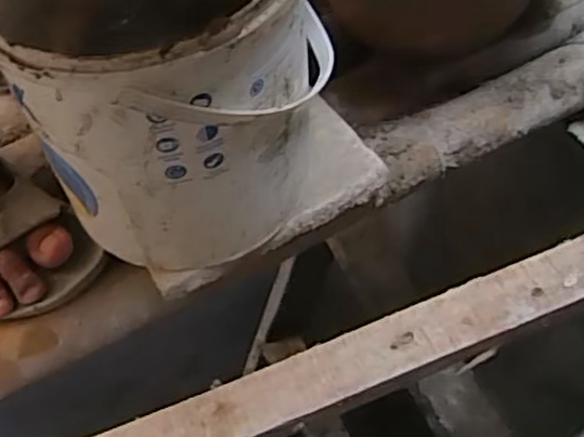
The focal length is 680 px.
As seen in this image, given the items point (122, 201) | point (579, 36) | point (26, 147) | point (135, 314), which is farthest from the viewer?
point (579, 36)

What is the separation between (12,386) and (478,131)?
15.19 inches

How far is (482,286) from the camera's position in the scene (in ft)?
1.62

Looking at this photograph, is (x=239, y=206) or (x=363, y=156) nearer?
(x=239, y=206)

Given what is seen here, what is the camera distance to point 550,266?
0.49 m

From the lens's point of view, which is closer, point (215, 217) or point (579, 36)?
point (215, 217)

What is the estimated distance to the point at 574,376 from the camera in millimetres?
932

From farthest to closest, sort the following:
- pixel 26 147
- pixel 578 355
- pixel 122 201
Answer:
pixel 578 355, pixel 26 147, pixel 122 201

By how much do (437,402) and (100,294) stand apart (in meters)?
0.55

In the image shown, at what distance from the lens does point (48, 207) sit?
46.5 cm

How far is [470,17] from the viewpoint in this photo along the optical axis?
53.6 centimetres

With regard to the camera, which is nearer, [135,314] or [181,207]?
[181,207]

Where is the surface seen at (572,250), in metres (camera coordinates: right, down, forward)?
(0.193, 0.021, 0.501)

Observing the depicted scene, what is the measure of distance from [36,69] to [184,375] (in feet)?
4.81

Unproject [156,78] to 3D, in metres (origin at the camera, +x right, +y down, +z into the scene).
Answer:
(-0.060, -0.062, 0.293)

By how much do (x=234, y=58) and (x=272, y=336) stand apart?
1.07 meters

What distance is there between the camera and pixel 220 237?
0.42 meters

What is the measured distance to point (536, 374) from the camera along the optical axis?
3.279 feet

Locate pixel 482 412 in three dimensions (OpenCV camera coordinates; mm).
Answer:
(230, 236, 887)

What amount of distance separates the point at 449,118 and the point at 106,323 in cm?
29.7

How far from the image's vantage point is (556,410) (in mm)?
951

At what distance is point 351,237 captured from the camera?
0.99 meters

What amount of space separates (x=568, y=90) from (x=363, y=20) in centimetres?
16.9
